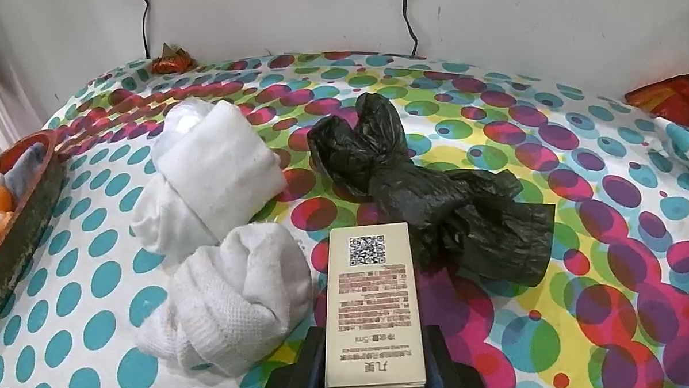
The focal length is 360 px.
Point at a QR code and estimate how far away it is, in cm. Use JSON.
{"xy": [368, 250], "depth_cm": 12.2}
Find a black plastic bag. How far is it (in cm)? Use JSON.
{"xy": [431, 202], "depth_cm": 13.0}
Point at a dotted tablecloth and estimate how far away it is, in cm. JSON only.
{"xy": [632, 318], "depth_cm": 12.3}
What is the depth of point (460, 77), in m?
0.27
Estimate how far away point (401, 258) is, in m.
0.12
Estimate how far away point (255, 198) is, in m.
0.16
